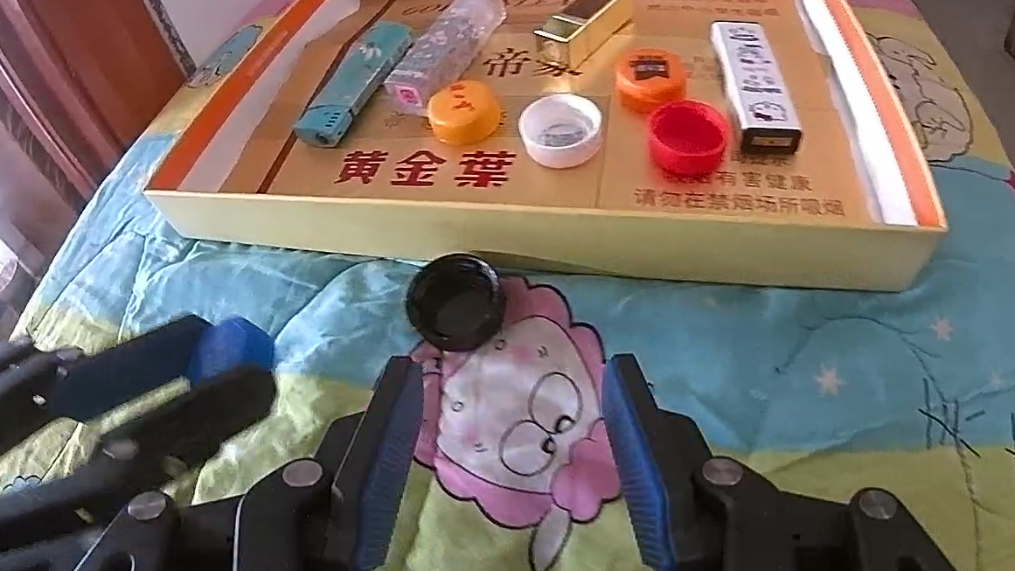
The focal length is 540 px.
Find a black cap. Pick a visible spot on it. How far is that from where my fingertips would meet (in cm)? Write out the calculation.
Where the fingertips would meet: at (520, 379), depth ≈ 12.9 cm
Black cap: at (456, 304), depth ≈ 16.4 cm
Ahead = object depth - fingertip depth = 16.4 - 12.9 = 3.5 cm
Right of the fingertips ≈ -1.9 cm
Down from the fingertips ≈ -1.4 cm
Distance = √(ahead² + right² + down²) = √(3.5² + (-1.9)² + (-1.4)²) = 4.2 cm
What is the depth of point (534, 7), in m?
0.28
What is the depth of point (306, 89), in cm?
26.3
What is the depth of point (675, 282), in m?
0.16
